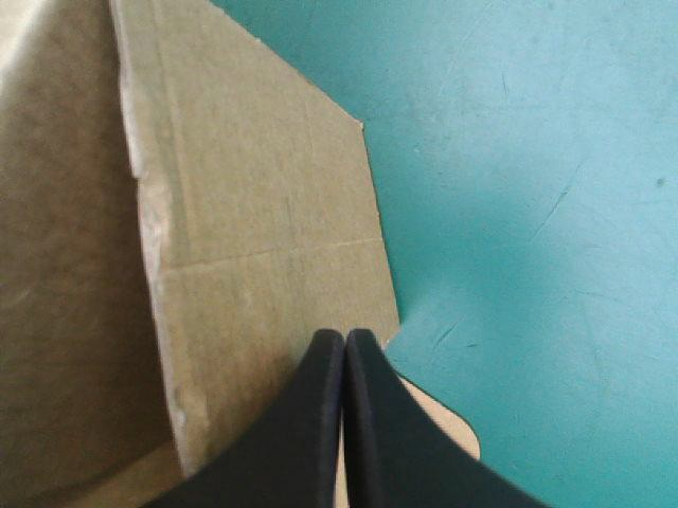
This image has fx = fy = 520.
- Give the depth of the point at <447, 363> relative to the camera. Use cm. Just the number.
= 25.1
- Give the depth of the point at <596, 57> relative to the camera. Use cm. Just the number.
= 22.0
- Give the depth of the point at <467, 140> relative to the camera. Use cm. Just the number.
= 23.8
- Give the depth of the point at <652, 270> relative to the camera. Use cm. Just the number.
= 22.2
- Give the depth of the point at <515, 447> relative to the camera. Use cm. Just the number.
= 24.5
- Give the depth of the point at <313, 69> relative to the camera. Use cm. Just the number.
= 25.6
